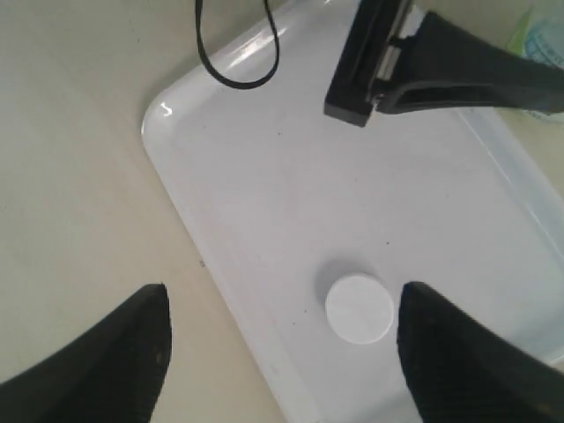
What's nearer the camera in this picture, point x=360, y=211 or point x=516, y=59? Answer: Point x=516, y=59.
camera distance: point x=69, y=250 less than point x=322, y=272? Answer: Nope.
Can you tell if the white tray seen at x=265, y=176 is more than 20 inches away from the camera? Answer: Nope.
